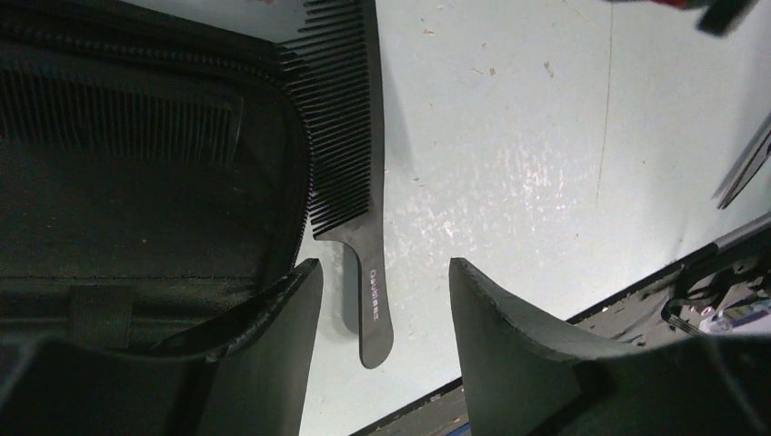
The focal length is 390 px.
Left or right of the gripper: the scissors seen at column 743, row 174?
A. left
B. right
B.
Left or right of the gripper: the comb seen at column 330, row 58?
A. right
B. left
B.
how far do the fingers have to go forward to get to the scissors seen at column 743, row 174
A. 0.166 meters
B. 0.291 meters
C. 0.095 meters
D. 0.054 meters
C.
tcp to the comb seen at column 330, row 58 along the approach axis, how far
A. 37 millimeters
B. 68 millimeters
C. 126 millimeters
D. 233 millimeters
A.
